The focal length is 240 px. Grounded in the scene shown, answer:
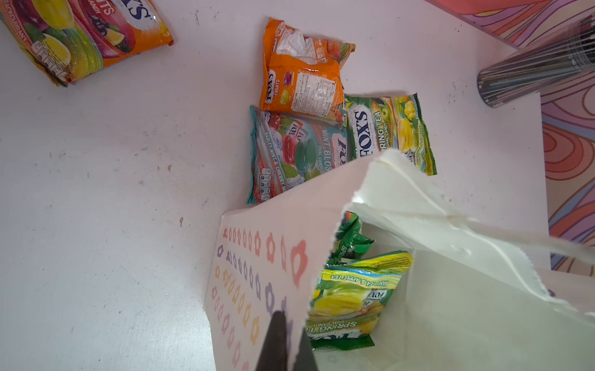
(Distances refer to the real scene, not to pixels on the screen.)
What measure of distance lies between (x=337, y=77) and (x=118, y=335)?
0.403 meters

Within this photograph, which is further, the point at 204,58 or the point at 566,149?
the point at 566,149

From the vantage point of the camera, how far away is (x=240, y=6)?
35.7 cm

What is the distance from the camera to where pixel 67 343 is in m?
0.235

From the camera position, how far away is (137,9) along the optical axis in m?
0.276

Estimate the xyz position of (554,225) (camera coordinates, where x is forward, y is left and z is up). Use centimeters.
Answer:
(63.5, -62.2, -9.2)

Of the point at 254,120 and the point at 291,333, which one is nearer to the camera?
the point at 291,333

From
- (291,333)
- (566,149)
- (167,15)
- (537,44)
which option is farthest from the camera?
(566,149)

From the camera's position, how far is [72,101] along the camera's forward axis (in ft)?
0.856

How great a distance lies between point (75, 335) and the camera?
0.238 meters

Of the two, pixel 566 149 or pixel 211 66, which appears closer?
pixel 211 66

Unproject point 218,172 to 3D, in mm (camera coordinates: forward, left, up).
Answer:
(316, 106, 16)

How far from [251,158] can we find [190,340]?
0.220 meters

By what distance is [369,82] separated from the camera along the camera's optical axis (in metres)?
0.438

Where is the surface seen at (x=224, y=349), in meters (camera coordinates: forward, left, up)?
(0.129, 0.040, -0.084)

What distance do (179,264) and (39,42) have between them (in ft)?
0.858

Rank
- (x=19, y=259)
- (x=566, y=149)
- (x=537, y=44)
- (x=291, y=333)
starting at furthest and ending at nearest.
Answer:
(x=566, y=149)
(x=537, y=44)
(x=19, y=259)
(x=291, y=333)

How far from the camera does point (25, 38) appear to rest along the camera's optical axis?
231 mm

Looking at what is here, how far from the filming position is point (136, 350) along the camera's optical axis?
10.16 inches

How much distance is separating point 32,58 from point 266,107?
0.253 m

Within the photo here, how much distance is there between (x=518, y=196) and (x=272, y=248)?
67.1 centimetres

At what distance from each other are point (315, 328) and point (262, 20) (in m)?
0.398

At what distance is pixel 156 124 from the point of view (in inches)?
11.56
